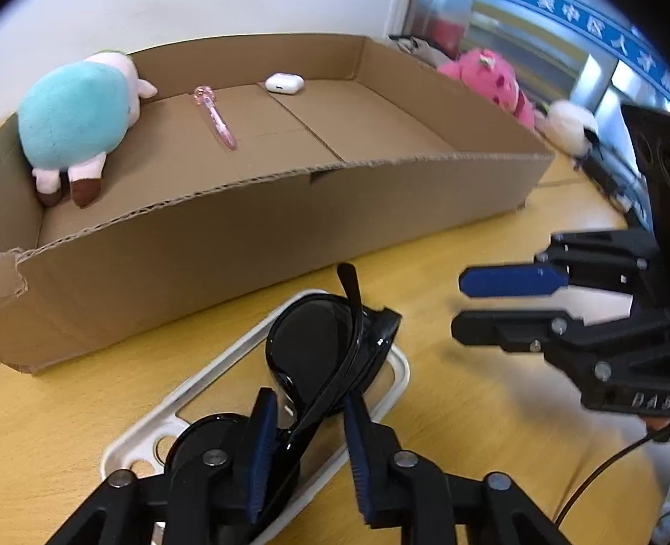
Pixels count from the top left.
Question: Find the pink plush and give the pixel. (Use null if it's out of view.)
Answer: column 487, row 79

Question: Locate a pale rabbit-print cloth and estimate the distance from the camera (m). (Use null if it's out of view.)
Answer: null

